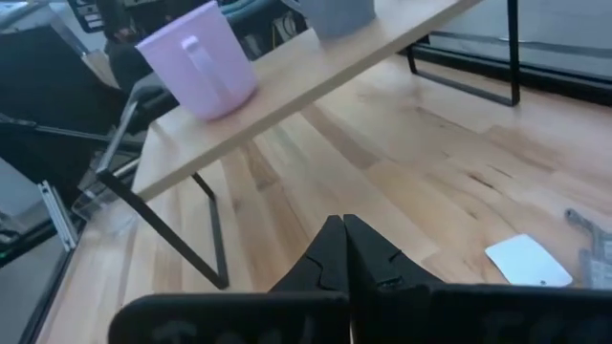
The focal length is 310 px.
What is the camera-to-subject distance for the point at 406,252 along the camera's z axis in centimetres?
28.5

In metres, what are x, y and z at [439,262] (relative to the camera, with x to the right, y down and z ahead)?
(0.114, 0.076, 0.265)

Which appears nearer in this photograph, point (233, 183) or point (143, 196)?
point (143, 196)

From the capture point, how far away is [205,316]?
0.116ft

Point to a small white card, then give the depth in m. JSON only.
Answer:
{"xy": [528, 260], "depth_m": 0.234}

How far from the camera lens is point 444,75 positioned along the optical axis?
0.484 meters

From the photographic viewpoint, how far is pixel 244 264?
14.32 inches

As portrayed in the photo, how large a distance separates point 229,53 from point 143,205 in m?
0.160

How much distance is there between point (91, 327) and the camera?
39.6 cm

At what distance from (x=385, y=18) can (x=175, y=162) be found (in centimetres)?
26.3

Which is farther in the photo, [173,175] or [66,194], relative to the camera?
[66,194]

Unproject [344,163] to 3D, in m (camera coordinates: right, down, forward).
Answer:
(0.052, -0.014, 0.425)

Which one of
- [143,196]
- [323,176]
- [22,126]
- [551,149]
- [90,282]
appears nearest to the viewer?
[143,196]

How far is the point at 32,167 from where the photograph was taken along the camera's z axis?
0.603m

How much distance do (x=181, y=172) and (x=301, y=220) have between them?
159 mm

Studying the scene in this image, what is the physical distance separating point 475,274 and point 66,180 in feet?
2.468

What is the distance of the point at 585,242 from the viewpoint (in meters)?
0.228

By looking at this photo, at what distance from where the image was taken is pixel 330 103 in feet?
1.894
